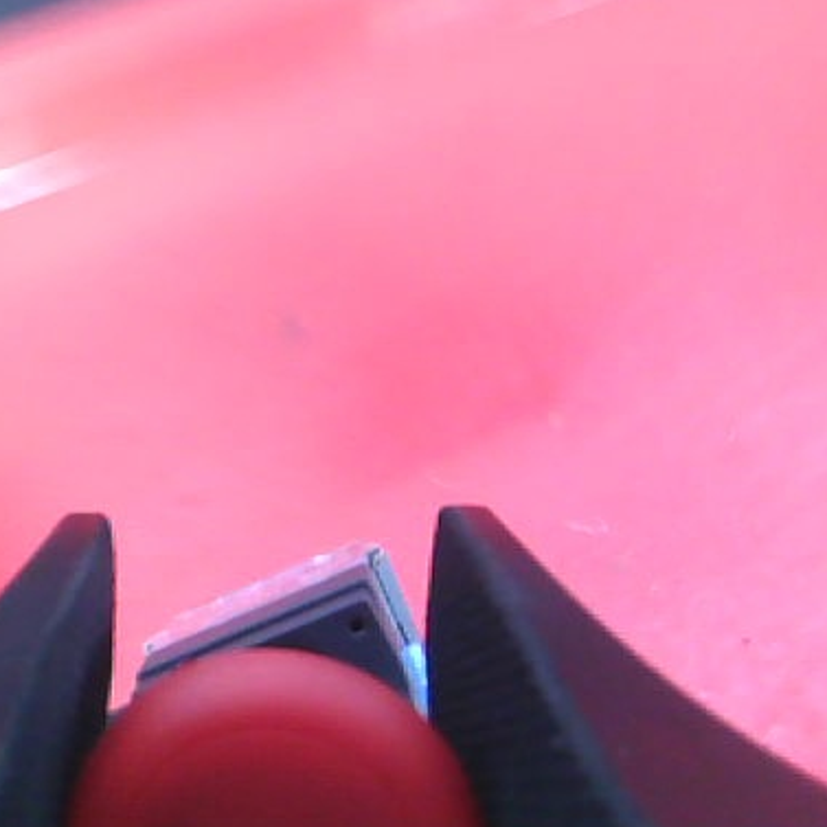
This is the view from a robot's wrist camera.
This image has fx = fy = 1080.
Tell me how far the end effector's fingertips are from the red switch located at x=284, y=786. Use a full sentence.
The gap from the gripper tips to the red switch located at x=284, y=786 is around 1.5 inches.
